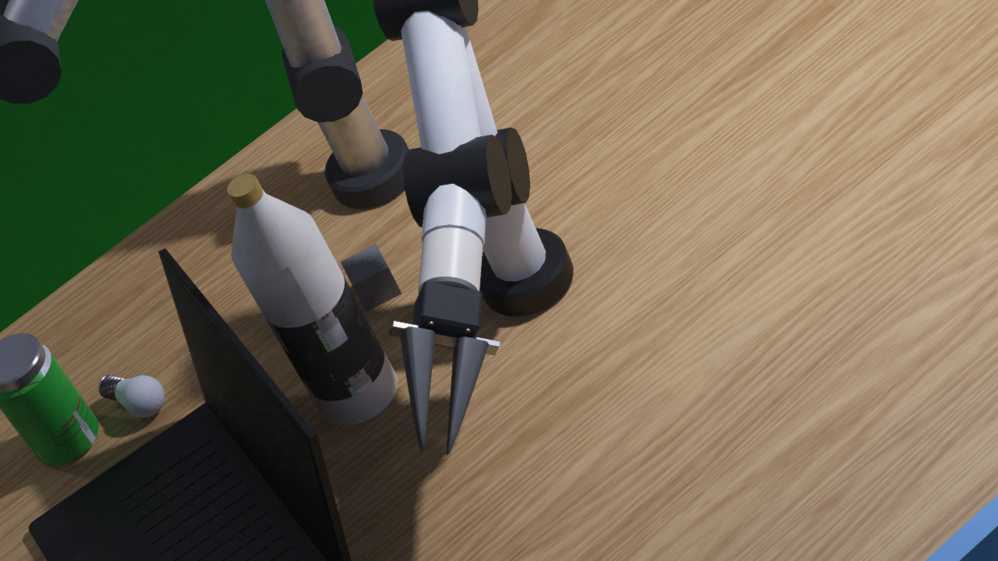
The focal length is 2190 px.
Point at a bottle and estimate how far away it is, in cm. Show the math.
Position in the image: (309, 305)
Opposite edges: (265, 318), (343, 276)
Size in pixels = √((343 − 265)² + (318 − 276)²) = 89 px
True size ≈ 8.7 cm
Depth = focal length × true size ÷ size in pixels = 2190 × 8.7 ÷ 89 = 214.1 cm
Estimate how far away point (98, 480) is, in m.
2.29
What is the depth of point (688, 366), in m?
2.16
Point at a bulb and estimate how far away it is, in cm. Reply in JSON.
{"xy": [134, 393], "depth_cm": 231.8}
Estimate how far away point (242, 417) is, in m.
2.17
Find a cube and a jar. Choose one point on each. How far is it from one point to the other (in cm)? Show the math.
Cube: at (371, 277), depth ≈ 232.7 cm
Jar: at (43, 402), depth ≈ 227.1 cm
Difference across the image ≈ 36.1 cm
Depth difference = 232.7 − 227.1 = 5.6 cm
Total distance = √(difference across the image² + depth difference²) = √(36.1² + 5.6²) = 36.5 cm
